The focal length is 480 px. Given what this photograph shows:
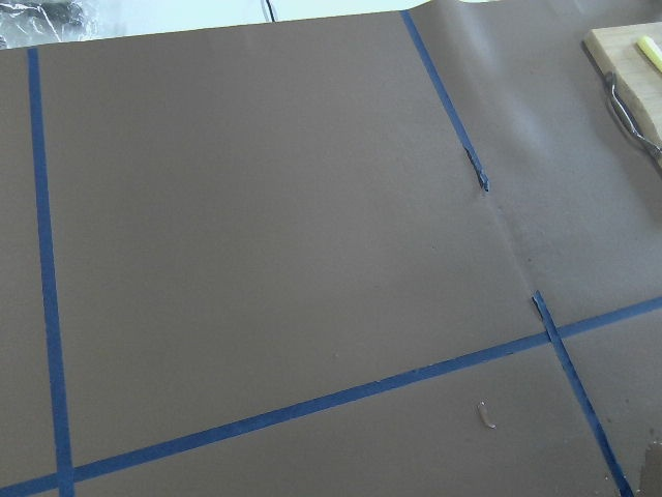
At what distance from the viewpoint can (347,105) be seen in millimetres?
498

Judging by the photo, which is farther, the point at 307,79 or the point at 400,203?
the point at 307,79

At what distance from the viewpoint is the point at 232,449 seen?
35.5 centimetres

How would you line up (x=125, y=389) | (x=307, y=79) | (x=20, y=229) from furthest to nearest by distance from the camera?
(x=307, y=79), (x=20, y=229), (x=125, y=389)

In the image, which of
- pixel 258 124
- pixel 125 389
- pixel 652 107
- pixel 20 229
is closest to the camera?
pixel 125 389

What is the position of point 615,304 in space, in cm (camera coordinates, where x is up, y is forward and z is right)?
(-5.0, 45.0, 26.7)

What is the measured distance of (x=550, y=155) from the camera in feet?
1.674

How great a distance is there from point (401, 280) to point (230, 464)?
0.669 ft

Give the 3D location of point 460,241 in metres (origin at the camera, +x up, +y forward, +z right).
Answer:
(0.009, 0.453, 0.122)

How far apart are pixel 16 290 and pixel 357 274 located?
275 millimetres

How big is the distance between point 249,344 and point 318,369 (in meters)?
0.058

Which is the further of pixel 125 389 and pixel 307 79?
pixel 307 79

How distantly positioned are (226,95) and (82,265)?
21.2 cm

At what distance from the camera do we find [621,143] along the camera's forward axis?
532 mm

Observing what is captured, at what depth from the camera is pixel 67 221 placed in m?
0.406

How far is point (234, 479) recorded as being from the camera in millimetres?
348

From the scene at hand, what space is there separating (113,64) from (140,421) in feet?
1.118

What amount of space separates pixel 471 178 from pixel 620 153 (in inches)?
7.24

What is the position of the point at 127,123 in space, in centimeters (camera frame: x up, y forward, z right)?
(12.0, 45.1, -19.1)

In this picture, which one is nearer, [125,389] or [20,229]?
[125,389]

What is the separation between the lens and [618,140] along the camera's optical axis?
1.748ft

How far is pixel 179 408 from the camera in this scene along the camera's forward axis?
361 millimetres

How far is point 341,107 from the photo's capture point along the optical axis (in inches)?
19.51
